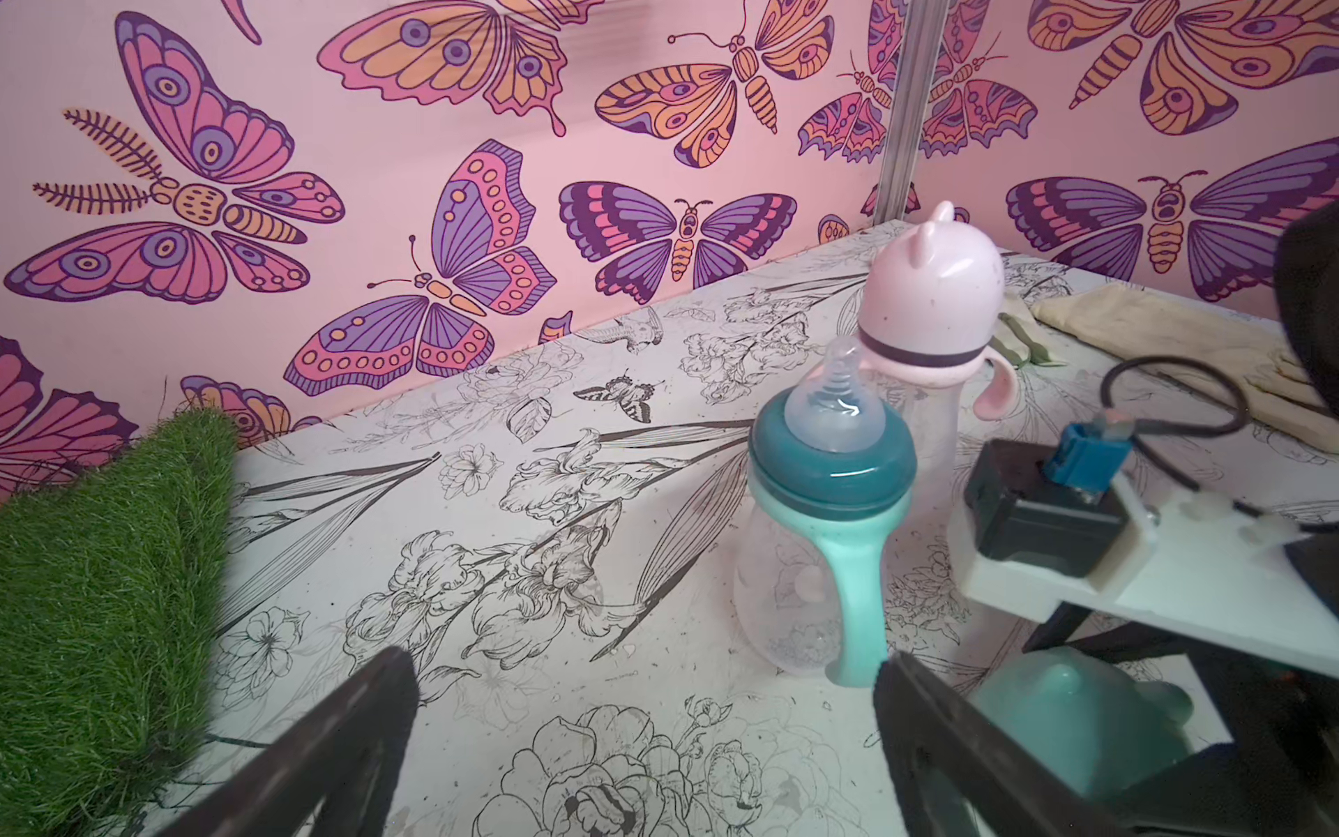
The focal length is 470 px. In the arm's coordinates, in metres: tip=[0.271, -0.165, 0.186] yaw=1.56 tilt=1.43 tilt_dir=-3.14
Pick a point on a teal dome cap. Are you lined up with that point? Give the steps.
Teal dome cap: at (1072, 718)
Spot straight below the gripper: below the picture
Offset right in the picture ≈ 0.158 m
Offset up in the picture ≈ 0.038 m
Picture right, in the arm's axes = (cos(yaw), sin(yaw)) = (cos(1.56), sin(1.56)) = (0.011, 1.000)
Picture up, in the arm's axes = (-sin(yaw), cos(yaw)) = (-1.000, 0.011)
Move = offset right * picture right + offset up * picture up = 0.158 * (0.011, 1.000) + 0.038 * (-1.000, 0.011) = (-0.036, 0.158) m
Goal = tip + move = (0.271, -0.165) + (-0.036, 0.158) = (0.235, -0.007) m
Length of the move = sqrt((-0.036)^2 + 0.158^2) = 0.162 m
Lined up (within 0.02 m)? 0.162 >= 0.02, so no
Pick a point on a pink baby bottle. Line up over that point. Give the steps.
Pink baby bottle: at (930, 303)
Spot straight below the gripper: below the picture
Offset right in the picture ≈ 0.145 m
Offset up in the picture ≈ 0.178 m
Picture right, in the arm's axes = (cos(yaw), sin(yaw)) = (cos(1.56), sin(1.56)) = (0.011, 1.000)
Picture up, in the arm's axes = (-sin(yaw), cos(yaw)) = (-1.000, 0.011)
Move = offset right * picture right + offset up * picture up = 0.145 * (0.011, 1.000) + 0.178 * (-1.000, 0.011) = (-0.176, 0.147) m
Goal = tip + move = (0.271, -0.165) + (-0.176, 0.147) = (0.095, -0.018) m
Length of the move = sqrt((-0.176)^2 + 0.147^2) = 0.229 m
Lined up already (within 0.02 m)? 0.229 >= 0.02, so no
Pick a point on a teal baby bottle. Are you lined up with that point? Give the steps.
Teal baby bottle: at (826, 507)
Spot straight below the gripper: below the picture
Offset right in the picture ≈ 0.065 m
Offset up in the picture ≈ 0.080 m
Picture right, in the arm's axes = (cos(yaw), sin(yaw)) = (cos(1.56), sin(1.56)) = (0.011, 1.000)
Picture up, in the arm's axes = (-sin(yaw), cos(yaw)) = (-1.000, 0.011)
Move = offset right * picture right + offset up * picture up = 0.065 * (0.011, 1.000) + 0.080 * (-1.000, 0.011) = (-0.079, 0.066) m
Goal = tip + move = (0.271, -0.165) + (-0.079, 0.066) = (0.192, -0.099) m
Length of the move = sqrt((-0.079)^2 + 0.066^2) = 0.103 m
Lined up (within 0.02 m)? 0.103 >= 0.02, so no
